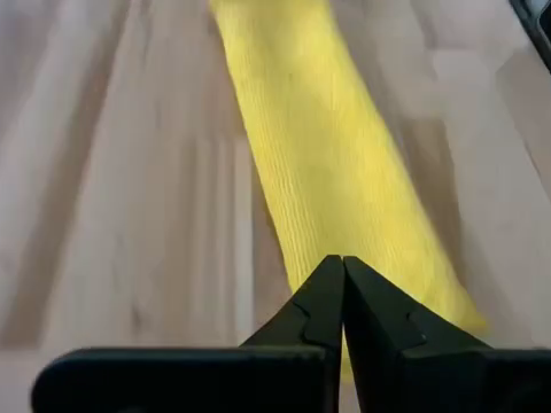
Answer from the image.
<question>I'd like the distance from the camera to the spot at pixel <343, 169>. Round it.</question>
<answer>Somewhere near 20 centimetres.</answer>
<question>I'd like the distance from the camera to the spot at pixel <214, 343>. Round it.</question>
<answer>17 centimetres.</answer>
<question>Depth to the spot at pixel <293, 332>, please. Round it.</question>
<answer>I'd estimate 6 centimetres.</answer>
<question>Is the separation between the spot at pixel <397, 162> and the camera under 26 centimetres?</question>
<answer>Yes.</answer>
